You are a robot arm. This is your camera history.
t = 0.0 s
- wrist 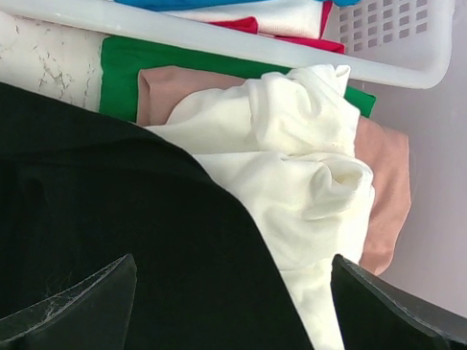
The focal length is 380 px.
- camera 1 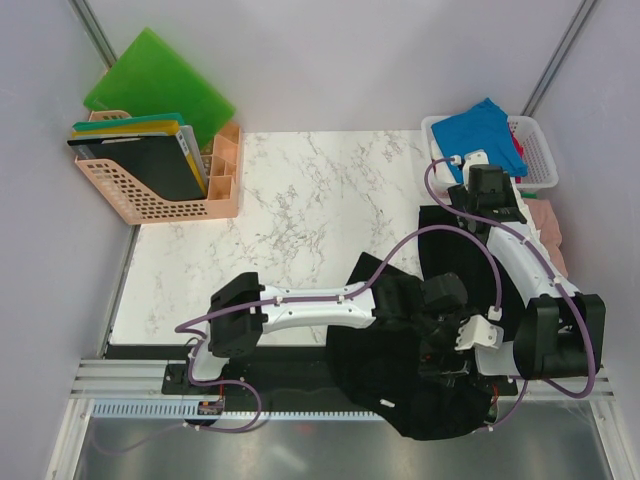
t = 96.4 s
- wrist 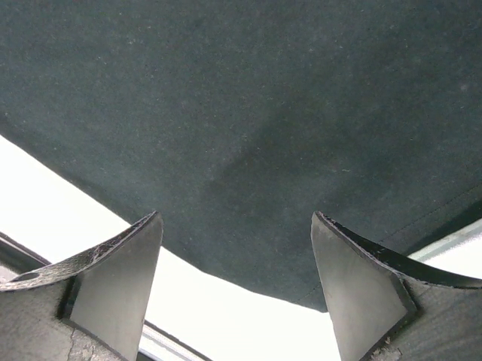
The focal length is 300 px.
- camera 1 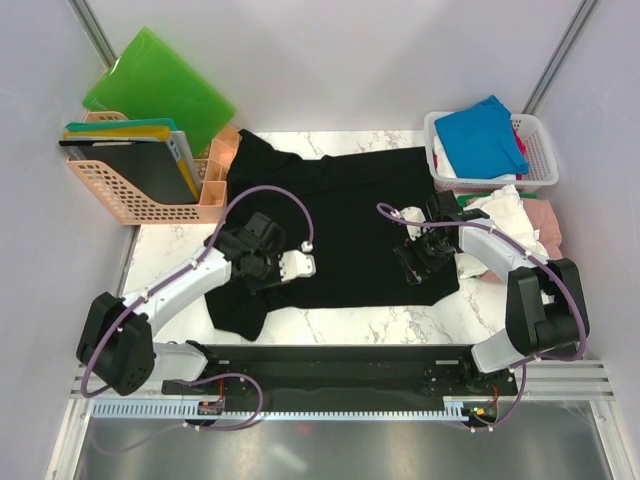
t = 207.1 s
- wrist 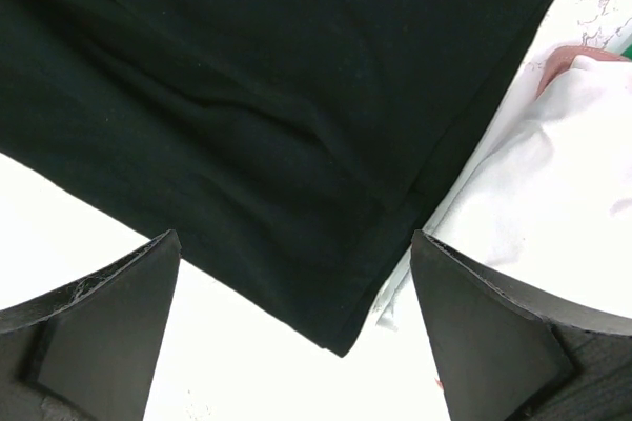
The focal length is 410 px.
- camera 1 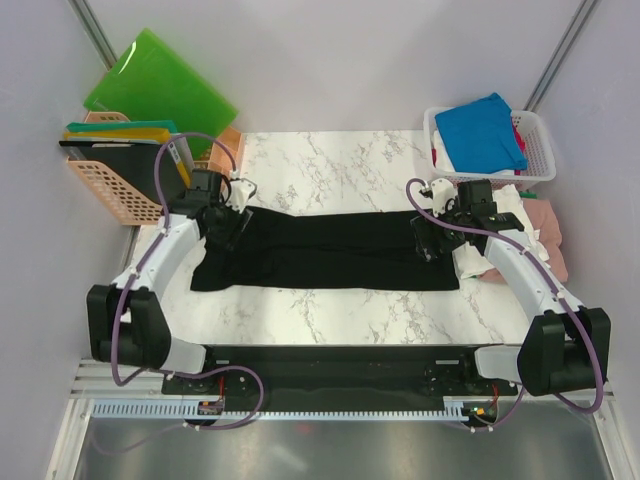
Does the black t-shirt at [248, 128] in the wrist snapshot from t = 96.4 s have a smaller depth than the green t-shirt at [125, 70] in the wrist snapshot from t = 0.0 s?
yes
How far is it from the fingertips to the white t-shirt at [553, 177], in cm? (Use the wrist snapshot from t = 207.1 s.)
about 13.0 centimeters
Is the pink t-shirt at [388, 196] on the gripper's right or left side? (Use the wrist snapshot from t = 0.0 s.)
right
